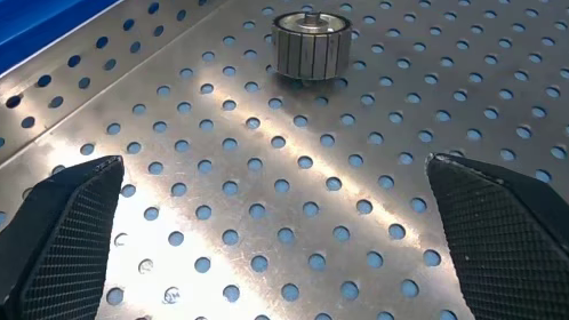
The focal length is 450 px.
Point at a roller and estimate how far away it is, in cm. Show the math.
Pixel: (312, 45)
Edges: (273, 46), (350, 46)
Apparent size = 350 - 273 = 77 px
Real size ~ 3.6 cm
Depth = focal length * real size / apparent size = 450 * 3.6 / 77 = 21.0 cm
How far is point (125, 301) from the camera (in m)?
0.174
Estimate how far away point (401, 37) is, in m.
0.249
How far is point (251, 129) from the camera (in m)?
0.217
